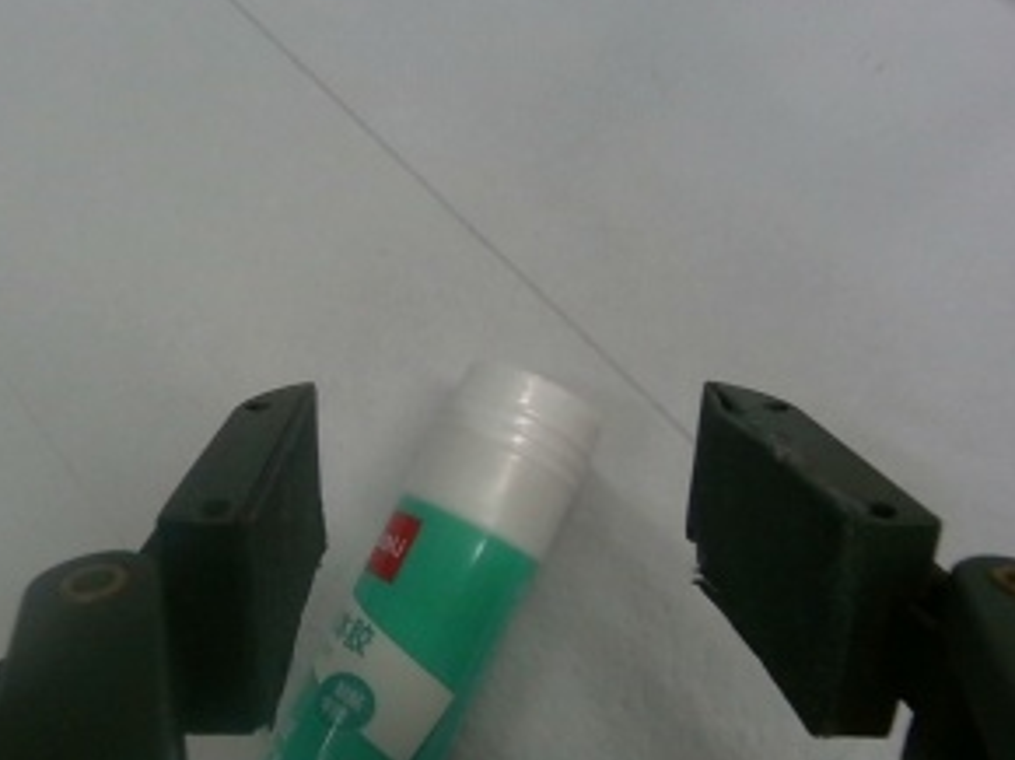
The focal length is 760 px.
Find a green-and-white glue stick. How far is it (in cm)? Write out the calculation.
Position in the image: (435, 593)
Edges: (357, 580), (495, 647)
Apparent size = √((495 - 357)² + (647 - 580)²) = 153 px
Actual size ≈ 2.3 cm
Distance from the camera = focal length × actual size / apparent size = 760 × 2.3 / 153 = 11.4 cm
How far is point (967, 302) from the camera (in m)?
0.144
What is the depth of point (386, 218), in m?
0.159
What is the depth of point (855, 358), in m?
0.143
